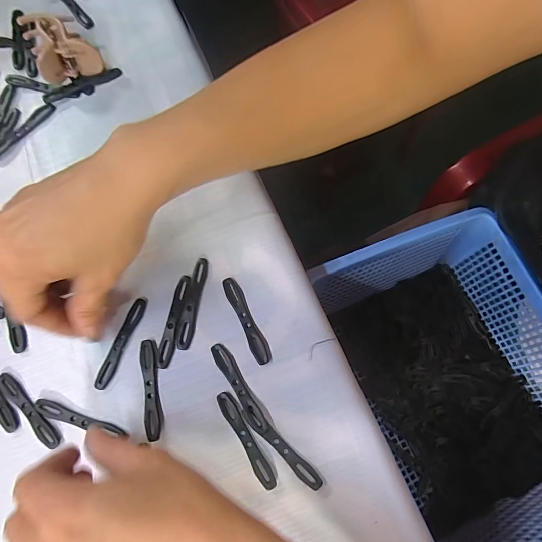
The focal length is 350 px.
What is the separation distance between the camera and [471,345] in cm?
37.6

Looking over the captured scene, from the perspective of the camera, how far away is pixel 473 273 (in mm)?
392

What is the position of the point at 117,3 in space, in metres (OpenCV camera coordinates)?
(-0.142, -0.247, 0.379)

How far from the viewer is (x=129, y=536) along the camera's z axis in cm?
13.7

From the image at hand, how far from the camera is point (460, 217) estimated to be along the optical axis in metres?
0.361

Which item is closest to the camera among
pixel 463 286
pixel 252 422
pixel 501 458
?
pixel 252 422

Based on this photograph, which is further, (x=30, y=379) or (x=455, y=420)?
(x=455, y=420)

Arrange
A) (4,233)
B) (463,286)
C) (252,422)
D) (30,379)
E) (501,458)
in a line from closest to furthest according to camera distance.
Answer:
(4,233) < (252,422) < (30,379) < (501,458) < (463,286)

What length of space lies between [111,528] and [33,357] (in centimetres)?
16.8

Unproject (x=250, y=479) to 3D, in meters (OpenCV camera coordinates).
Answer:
(-0.013, 0.138, 0.218)

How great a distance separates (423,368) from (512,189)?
0.649 feet

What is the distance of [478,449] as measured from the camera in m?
0.335

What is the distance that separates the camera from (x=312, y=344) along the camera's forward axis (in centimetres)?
24.3

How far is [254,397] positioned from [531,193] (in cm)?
31.2

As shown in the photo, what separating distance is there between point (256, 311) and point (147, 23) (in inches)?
11.47

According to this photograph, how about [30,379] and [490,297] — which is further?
[490,297]

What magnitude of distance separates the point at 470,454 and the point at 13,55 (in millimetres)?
578

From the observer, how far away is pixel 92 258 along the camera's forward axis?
0.668 feet

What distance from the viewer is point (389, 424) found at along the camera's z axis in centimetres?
35.4

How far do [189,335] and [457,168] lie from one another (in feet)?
1.272

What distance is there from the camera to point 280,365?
0.240 meters

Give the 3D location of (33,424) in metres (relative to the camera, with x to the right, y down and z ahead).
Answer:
(-0.162, 0.108, 0.242)

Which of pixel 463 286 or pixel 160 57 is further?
pixel 463 286
